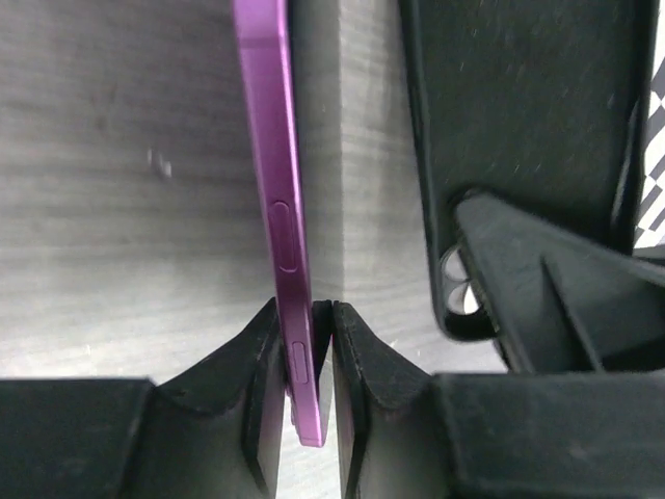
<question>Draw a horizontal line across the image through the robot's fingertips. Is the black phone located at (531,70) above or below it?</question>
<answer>In the image, the black phone located at (531,70) is above the robot's fingertips.</answer>
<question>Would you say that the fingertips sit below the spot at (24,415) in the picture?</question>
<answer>No.</answer>
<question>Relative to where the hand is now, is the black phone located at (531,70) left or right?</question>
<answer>Right, that's it.</answer>
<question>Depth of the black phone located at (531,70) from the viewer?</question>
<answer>The camera is 15.5 centimeters from the black phone located at (531,70).</answer>
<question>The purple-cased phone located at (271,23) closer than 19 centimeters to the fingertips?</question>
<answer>yes</answer>
